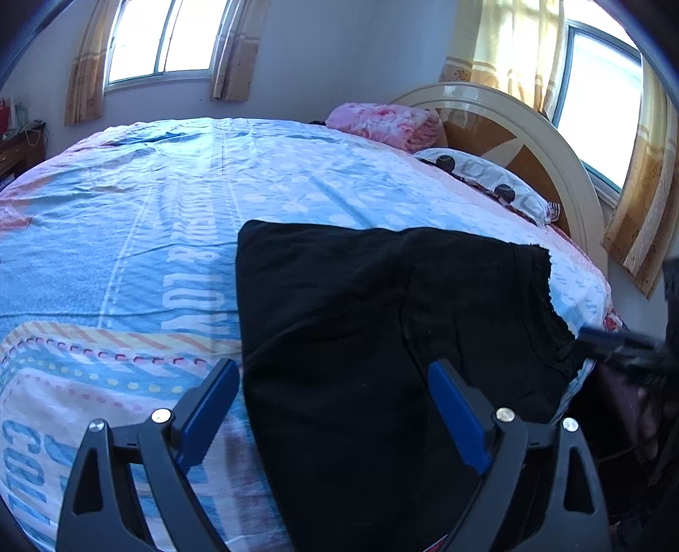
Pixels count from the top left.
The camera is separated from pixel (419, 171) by 72.8 cm.
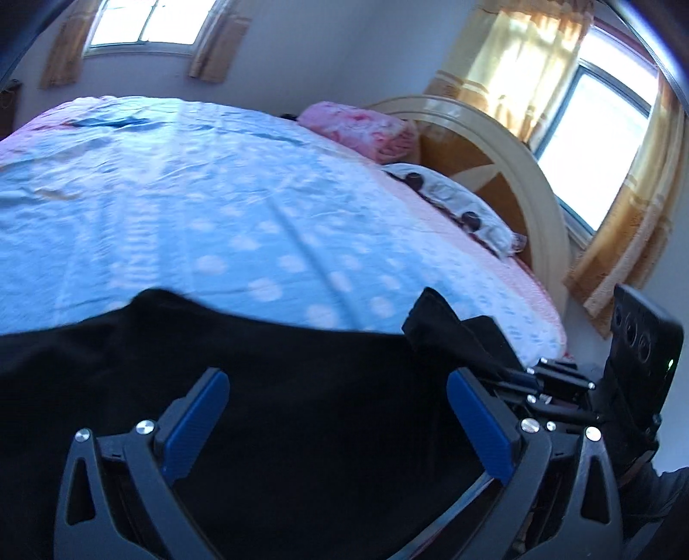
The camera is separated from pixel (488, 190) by 103.4 cm.
